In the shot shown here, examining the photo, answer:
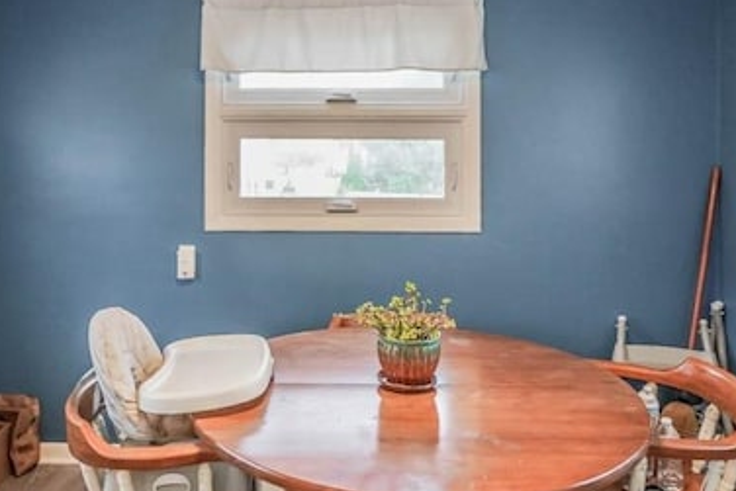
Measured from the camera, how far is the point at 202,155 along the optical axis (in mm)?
2986

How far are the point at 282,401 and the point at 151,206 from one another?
150cm

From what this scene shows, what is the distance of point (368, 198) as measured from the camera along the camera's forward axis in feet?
9.91

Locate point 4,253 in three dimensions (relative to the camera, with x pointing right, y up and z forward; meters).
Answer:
(-1.56, -0.03, 3.03)

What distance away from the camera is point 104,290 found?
9.95ft

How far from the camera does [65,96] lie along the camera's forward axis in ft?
9.77

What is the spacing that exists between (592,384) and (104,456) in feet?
4.16

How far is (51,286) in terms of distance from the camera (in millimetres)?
3038

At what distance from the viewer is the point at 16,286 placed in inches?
120

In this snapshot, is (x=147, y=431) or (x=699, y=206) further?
(x=699, y=206)

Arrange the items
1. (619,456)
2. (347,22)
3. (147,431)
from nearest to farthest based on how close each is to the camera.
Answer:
(619,456) → (147,431) → (347,22)

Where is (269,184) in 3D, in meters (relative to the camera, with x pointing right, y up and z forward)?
(-0.42, 0.26, 3.02)

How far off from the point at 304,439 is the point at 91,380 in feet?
2.43

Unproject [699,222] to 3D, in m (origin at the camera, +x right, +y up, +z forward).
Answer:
(1.39, 0.10, 2.98)

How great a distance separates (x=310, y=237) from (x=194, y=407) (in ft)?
4.48

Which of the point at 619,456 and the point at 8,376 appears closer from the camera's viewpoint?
the point at 619,456

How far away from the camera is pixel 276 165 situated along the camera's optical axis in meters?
3.01

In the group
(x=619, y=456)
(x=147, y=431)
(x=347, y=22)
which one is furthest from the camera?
(x=347, y=22)

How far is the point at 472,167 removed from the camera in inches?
117

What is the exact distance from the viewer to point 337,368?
2.08 meters

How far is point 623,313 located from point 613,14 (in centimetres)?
125

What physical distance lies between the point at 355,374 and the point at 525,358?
54 cm
